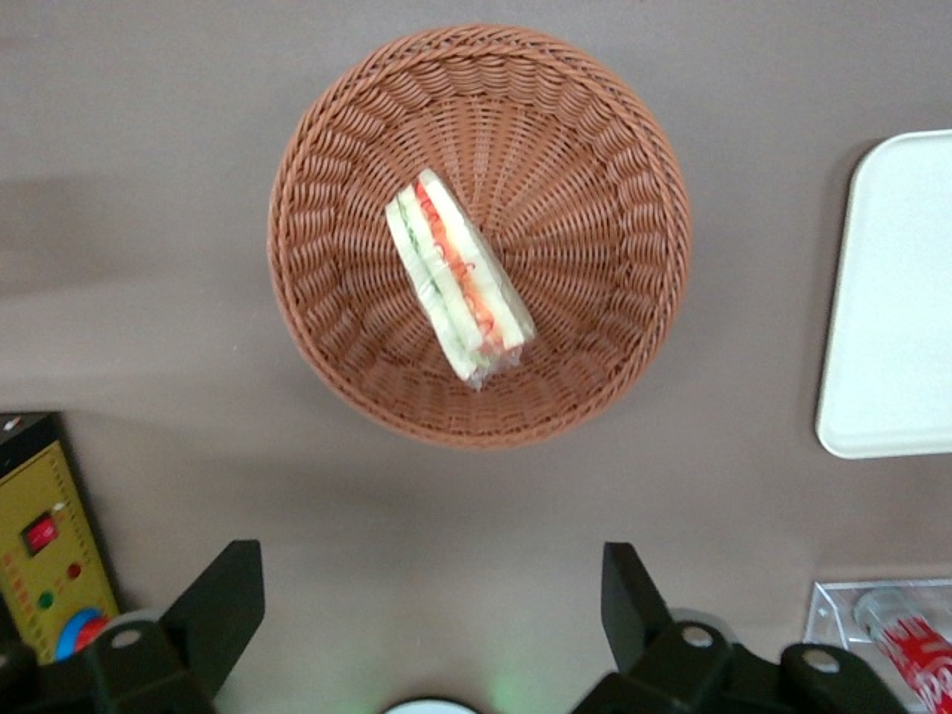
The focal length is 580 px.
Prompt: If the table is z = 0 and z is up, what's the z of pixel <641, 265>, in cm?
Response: 3.0 cm

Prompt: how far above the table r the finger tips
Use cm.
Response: 32.1 cm

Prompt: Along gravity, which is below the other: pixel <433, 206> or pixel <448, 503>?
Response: Pixel <448, 503>

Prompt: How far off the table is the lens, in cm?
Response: 45.4 cm

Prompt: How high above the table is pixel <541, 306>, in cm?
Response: 1.5 cm

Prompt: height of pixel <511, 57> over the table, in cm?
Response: 5.3 cm

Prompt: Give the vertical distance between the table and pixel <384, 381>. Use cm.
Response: 3.2 cm

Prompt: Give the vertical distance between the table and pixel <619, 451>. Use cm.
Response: 0.0 cm

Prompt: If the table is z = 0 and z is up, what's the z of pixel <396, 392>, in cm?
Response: 3.4 cm

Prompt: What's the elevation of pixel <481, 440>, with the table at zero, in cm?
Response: 5.6 cm

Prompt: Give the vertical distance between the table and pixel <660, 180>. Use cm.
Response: 5.8 cm

